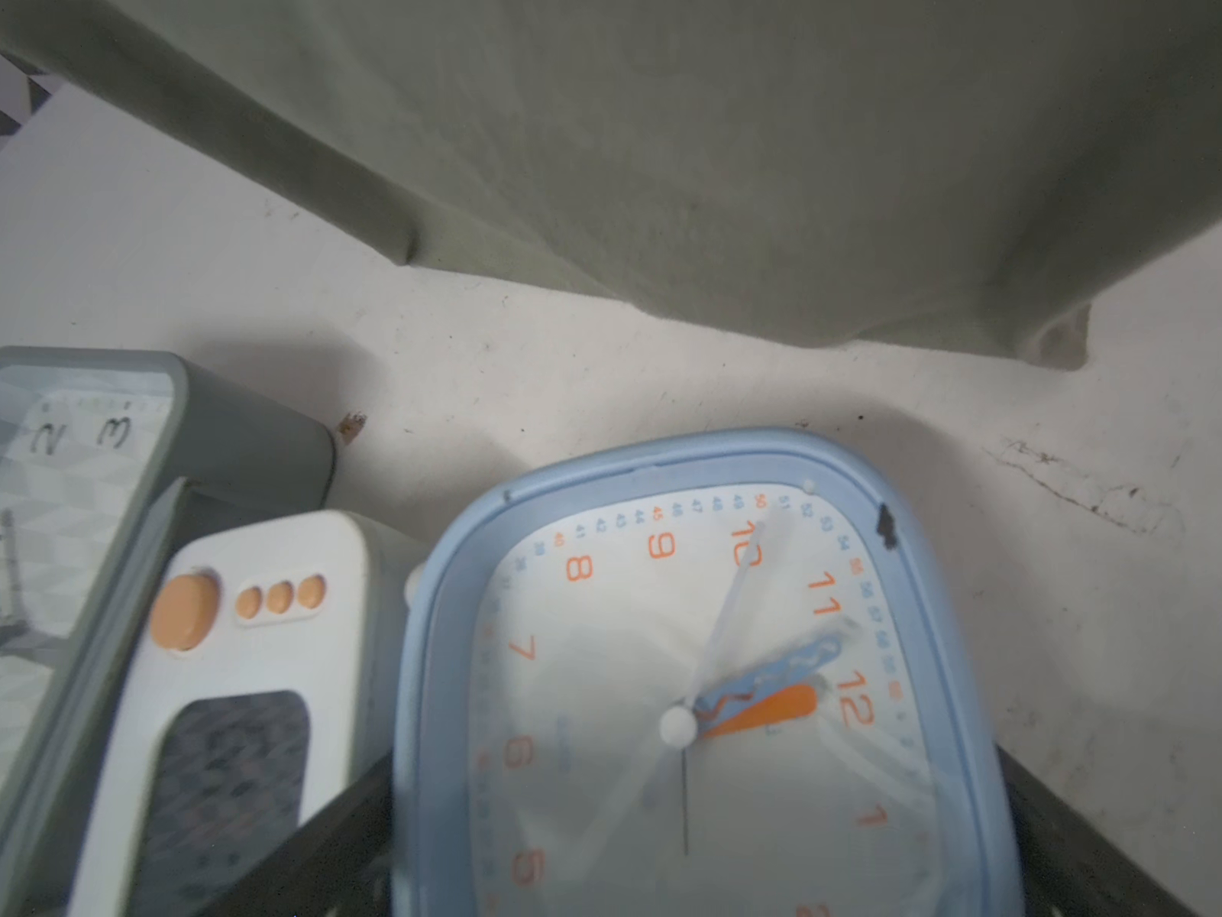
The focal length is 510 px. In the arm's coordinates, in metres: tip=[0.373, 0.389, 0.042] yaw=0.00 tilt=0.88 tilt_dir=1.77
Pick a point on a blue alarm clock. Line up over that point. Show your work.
Blue alarm clock: at (690, 674)
Going straight down, the gripper lands at: (652, 763)
Error right in the picture ~ 0.009 m
Error up in the picture ~ 0.015 m
Picture right, in the arm's axes = (cos(yaw), sin(yaw)) = (cos(0.00), sin(0.00)) = (1.000, 0.000)
Picture up, in the arm's axes = (-sin(yaw), cos(yaw)) = (0.000, 1.000)
Move = error right * picture right + error up * picture up = 0.009 * (1.000, 0.000) + 0.015 * (0.000, 1.000) = (0.009, 0.015) m
Target = tip + move = (0.373, 0.389) + (0.009, 0.015) = (0.382, 0.404) m
Distance to move = sqrt(0.009**2 + 0.015**2) = 0.017 m
Lined up before the move (within 0.02 m)? 0.017 < 0.02, so yes
